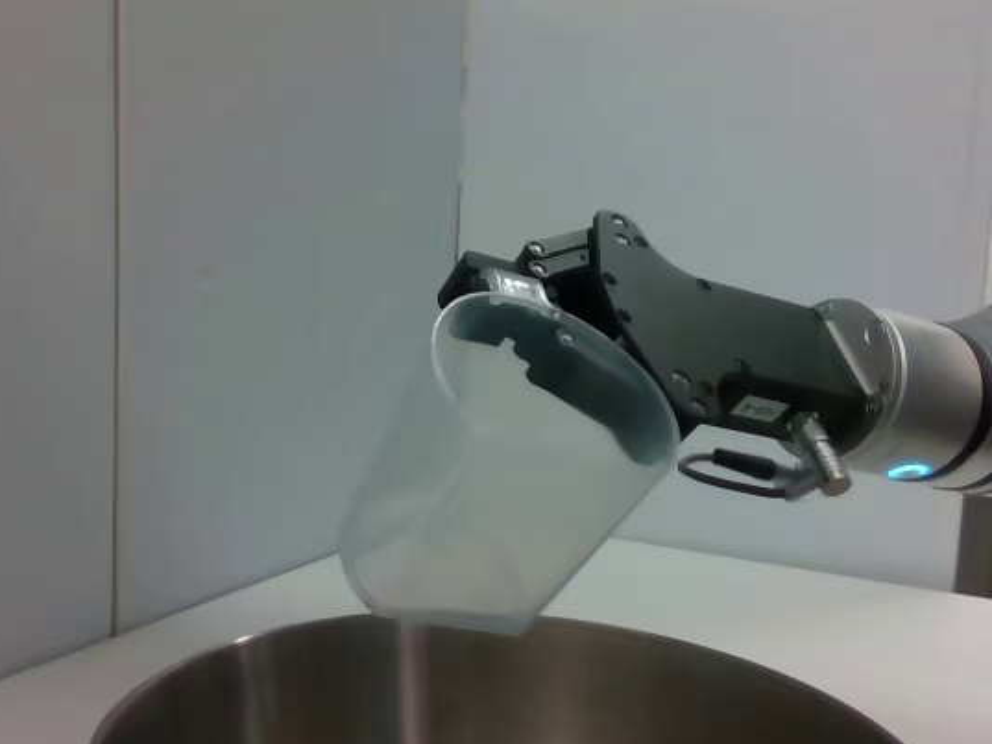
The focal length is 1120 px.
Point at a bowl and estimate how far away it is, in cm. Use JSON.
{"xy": [523, 741], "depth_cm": 38.7}
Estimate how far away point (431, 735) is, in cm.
38.8
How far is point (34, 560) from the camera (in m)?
0.57
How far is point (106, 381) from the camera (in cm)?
60.4
